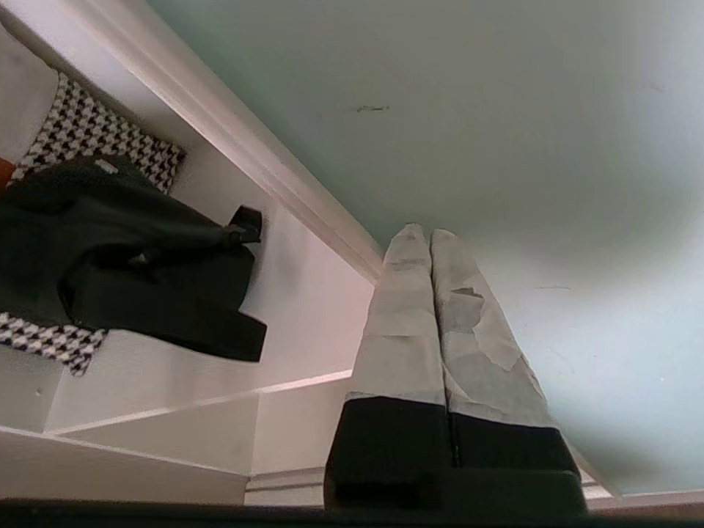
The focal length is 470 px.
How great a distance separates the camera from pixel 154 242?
497 mm

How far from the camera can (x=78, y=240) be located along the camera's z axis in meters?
0.469

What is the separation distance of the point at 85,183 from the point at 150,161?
199mm

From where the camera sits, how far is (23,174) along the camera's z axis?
622mm

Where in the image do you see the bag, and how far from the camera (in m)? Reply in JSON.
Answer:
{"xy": [116, 257], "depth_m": 0.475}

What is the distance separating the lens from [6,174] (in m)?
0.614

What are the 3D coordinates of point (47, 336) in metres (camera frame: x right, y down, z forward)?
(-0.413, 0.099, 0.664)

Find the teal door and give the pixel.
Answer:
[608,147]

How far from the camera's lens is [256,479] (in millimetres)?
999

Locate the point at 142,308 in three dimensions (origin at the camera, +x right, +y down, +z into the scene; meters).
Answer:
(-0.188, 0.040, 0.436)

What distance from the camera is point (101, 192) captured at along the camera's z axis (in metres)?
0.556

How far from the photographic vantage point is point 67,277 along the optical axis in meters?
0.448

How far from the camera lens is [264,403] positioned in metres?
1.062
